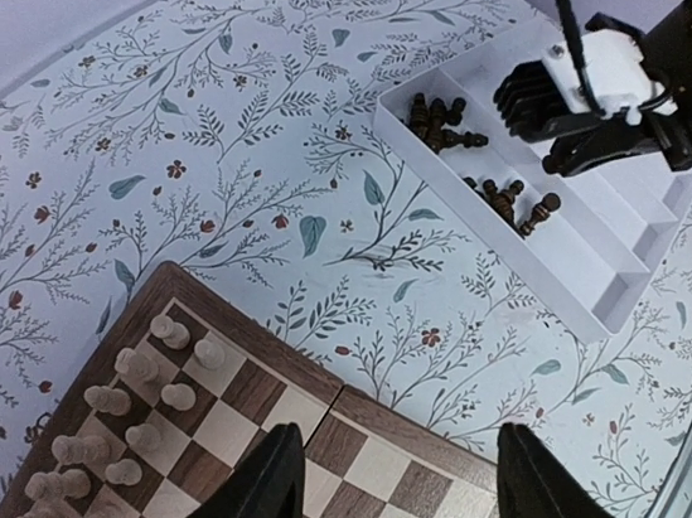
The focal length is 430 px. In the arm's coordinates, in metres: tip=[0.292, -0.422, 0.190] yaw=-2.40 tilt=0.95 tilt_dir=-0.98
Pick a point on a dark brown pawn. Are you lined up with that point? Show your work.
Dark brown pawn: at (550, 202)
Spot straight below the gripper: (344, 439)
Error right in the image ≈ 0.162 m
Error up in the image ≈ 0.183 m
Image right, in the arm's axes = (cos(yaw), sin(yaw)) = (cos(-2.40), sin(-2.40)) = (-0.737, -0.675)
Image up, in the arm's axes = (-sin(yaw), cos(yaw)) = (0.675, -0.737)
Move = error right · image right + error up · image up = 0.162 · (-0.737, -0.675) + 0.183 · (0.675, -0.737) = (0.004, -0.244) m
Target = tip + move = (0.292, -0.422) + (0.004, -0.244) = (0.296, -0.666) m
Distance to move = √(0.004² + (-0.244)²) = 0.244 m
Lined up (within 0.02 m)? 0.244 ≥ 0.02, so no
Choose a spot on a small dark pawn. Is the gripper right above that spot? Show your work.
Small dark pawn: at (419, 114)
Spot straight below the gripper: (344, 439)
Error right in the image ≈ 0.052 m
Error up in the image ≈ 0.261 m
Image right, in the arm's axes = (cos(yaw), sin(yaw)) = (cos(-2.40), sin(-2.40)) = (-0.737, -0.675)
Image up, in the arm's axes = (-sin(yaw), cos(yaw)) = (0.675, -0.737)
Move = error right · image right + error up · image up = 0.052 · (-0.737, -0.675) + 0.261 · (0.675, -0.737) = (0.138, -0.227) m
Target = tip + move = (0.292, -0.422) + (0.138, -0.227) = (0.430, -0.649) m
Distance to move = √(0.138² + (-0.227)²) = 0.266 m
Lined up (within 0.02 m)? 0.266 ≥ 0.02, so no
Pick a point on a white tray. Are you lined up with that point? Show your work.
White tray: at (589, 261)
Spot straight below the gripper: (344, 439)
Error right in the image ≈ 0.204 m
Error up in the image ≈ 0.138 m
Image right, in the arm's axes = (cos(yaw), sin(yaw)) = (cos(-2.40), sin(-2.40)) = (-0.737, -0.675)
Image up, in the arm's axes = (-sin(yaw), cos(yaw)) = (0.675, -0.737)
Move = error right · image right + error up · image up = 0.204 · (-0.737, -0.675) + 0.138 · (0.675, -0.737) = (-0.057, -0.239) m
Target = tip + move = (0.292, -0.422) + (-0.057, -0.239) = (0.235, -0.661) m
Distance to move = √((-0.057)² + (-0.239)²) = 0.246 m
Lined up (within 0.02 m)? 0.246 ≥ 0.02, so no
